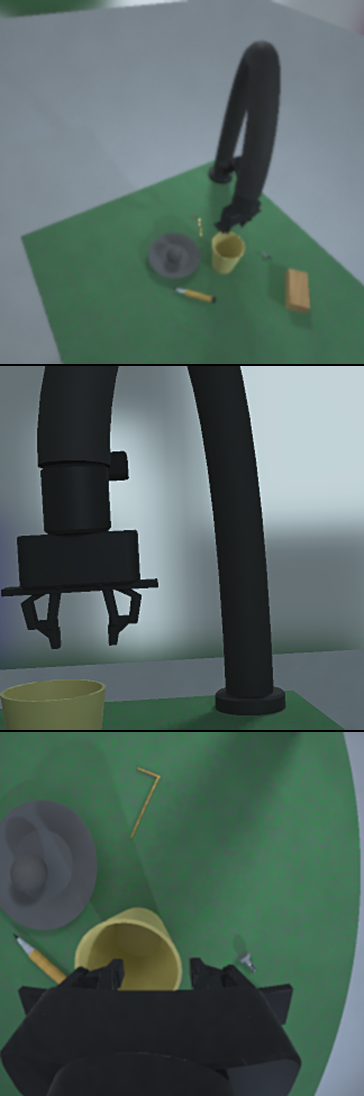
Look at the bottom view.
* **the marker at x=41, y=961 distance from the cup at x=135, y=951:** 12 cm
* **estimated depth of the hex key at x=148, y=798:** 25 cm
* **the spot at x=245, y=875 depth value:** 28 cm
* **distance the bolt at x=245, y=958 to the hex key at x=148, y=798:** 21 cm
* **the spot at x=36, y=826 camera distance:** 24 cm
* **distance camera to the marker at x=41, y=961:** 27 cm
* **dist the spot at x=300, y=872 to the plate at x=62, y=858:** 28 cm
